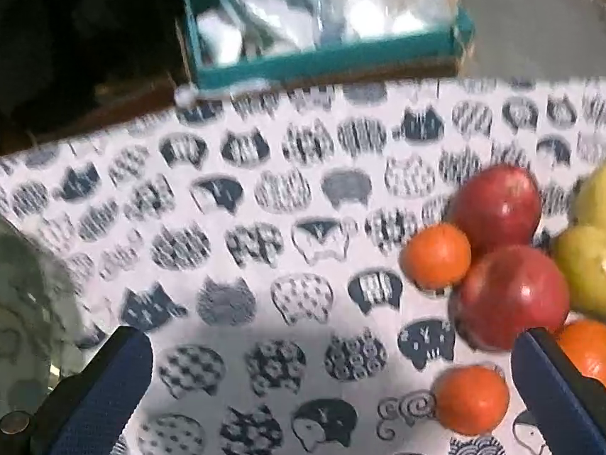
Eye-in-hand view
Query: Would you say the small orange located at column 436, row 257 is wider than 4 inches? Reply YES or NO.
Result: NO.
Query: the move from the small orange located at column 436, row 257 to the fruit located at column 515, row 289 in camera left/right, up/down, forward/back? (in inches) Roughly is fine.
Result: right by 2, down by 1, back by 2
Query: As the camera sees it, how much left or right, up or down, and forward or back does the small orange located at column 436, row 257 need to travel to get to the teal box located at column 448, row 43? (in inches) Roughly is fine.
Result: right by 3, up by 9, forward by 9
